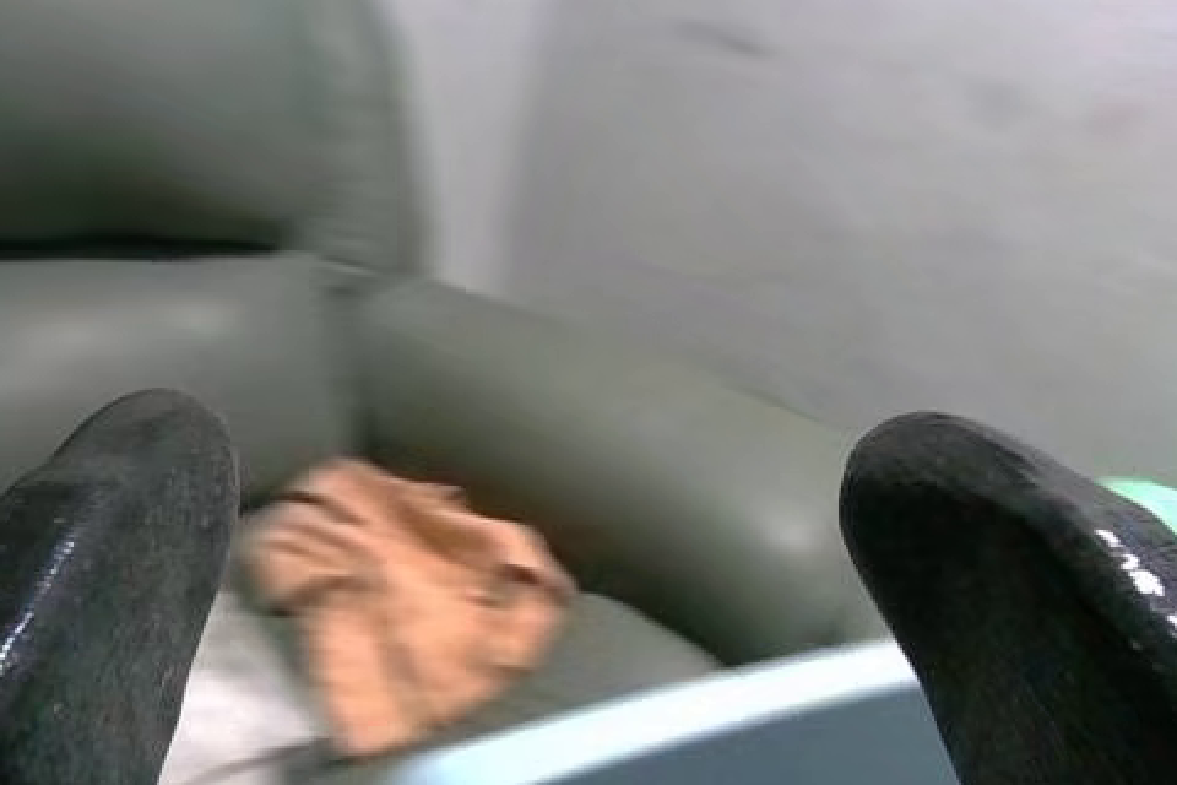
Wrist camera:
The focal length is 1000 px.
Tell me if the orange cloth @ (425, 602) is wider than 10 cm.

yes

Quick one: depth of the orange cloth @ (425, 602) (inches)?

30 in

